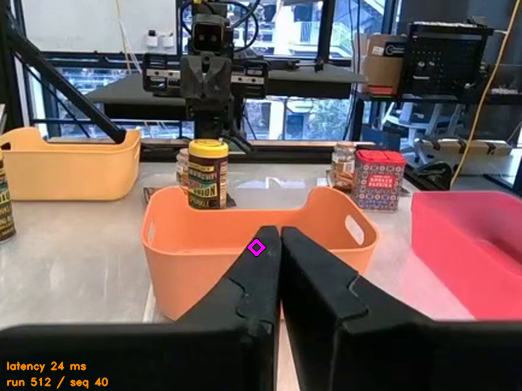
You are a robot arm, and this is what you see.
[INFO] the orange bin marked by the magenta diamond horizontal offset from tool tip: left 8 mm
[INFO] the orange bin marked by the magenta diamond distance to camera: 89 mm
